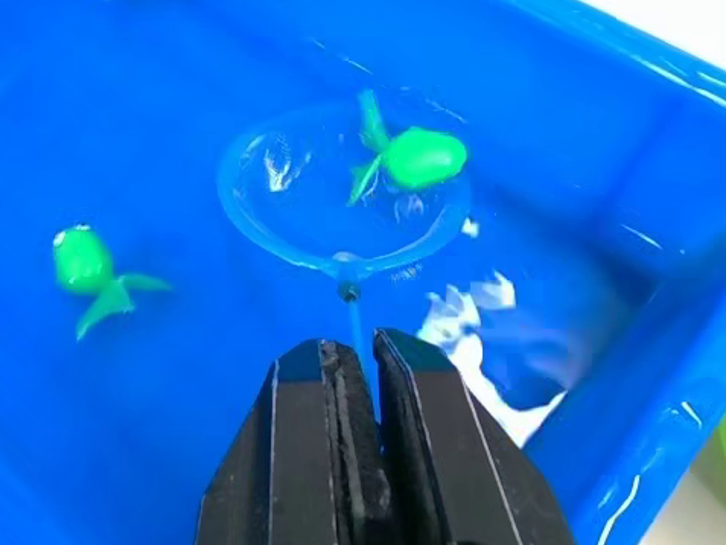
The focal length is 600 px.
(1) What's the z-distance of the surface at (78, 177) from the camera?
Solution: About 20.6 centimeters
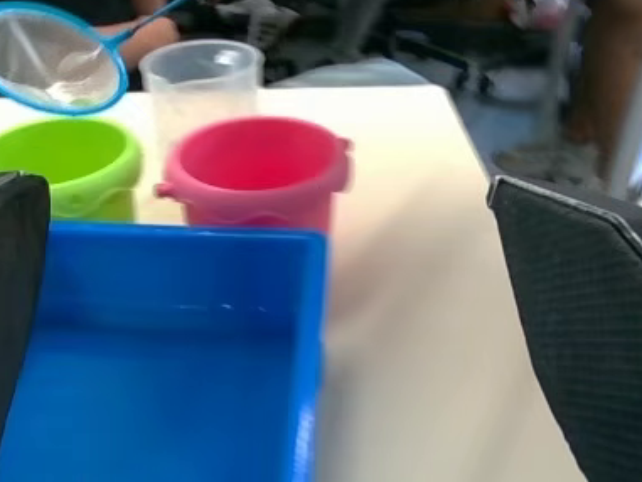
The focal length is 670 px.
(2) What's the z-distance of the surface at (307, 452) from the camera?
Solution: About 19.8 centimeters
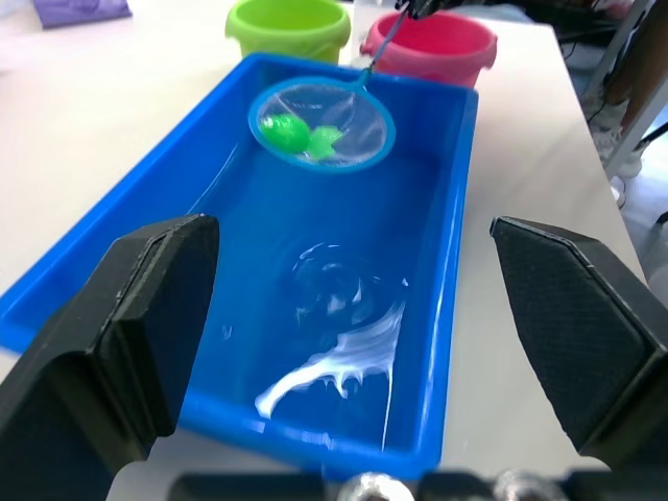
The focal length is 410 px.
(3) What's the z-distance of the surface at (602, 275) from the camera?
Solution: About 6.4 centimeters
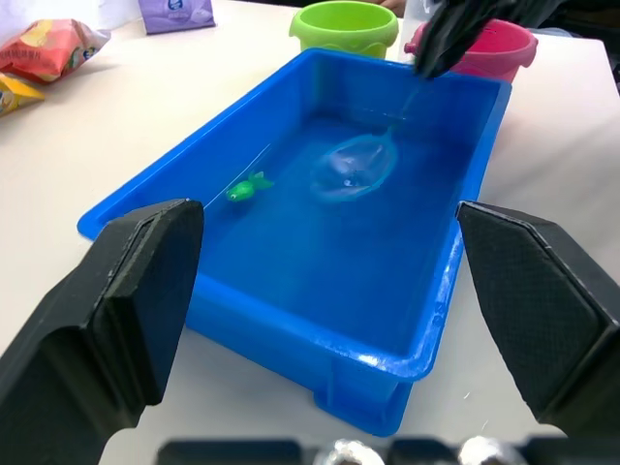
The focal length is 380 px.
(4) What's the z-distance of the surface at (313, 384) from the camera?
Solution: About 18.5 centimeters
